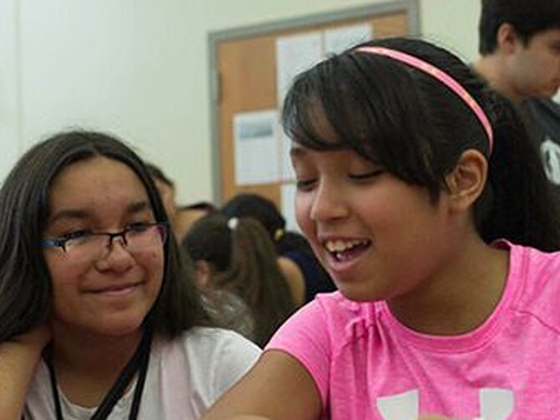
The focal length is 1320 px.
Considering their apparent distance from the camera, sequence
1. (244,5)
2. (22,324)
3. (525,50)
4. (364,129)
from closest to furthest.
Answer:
(364,129), (22,324), (525,50), (244,5)

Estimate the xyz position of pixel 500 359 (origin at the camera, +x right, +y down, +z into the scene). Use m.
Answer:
(0.24, 0.16, 1.43)

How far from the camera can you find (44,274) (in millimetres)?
1874

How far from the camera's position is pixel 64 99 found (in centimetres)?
694

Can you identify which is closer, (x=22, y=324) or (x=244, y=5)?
(x=22, y=324)

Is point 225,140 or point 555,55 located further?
point 225,140

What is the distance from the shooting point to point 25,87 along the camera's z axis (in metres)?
7.10

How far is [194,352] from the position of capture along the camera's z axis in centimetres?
195

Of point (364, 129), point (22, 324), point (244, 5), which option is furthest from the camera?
point (244, 5)

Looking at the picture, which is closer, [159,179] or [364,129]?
[364,129]

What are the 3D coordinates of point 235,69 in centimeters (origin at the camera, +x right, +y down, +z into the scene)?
(-21, -67, 630)

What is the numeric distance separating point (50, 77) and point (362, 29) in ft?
6.43

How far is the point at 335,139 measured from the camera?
1.41 m

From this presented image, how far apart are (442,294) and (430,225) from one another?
0.30ft

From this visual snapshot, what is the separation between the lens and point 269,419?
1314mm

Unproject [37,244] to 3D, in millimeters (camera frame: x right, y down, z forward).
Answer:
(-347, 49, 1874)

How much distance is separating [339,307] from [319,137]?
232 mm

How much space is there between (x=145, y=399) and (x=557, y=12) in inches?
64.3

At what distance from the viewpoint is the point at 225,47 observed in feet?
20.8

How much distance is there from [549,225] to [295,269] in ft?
7.38

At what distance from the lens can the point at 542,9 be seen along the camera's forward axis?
3.08 meters

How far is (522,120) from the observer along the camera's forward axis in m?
1.65

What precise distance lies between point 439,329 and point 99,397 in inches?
24.7
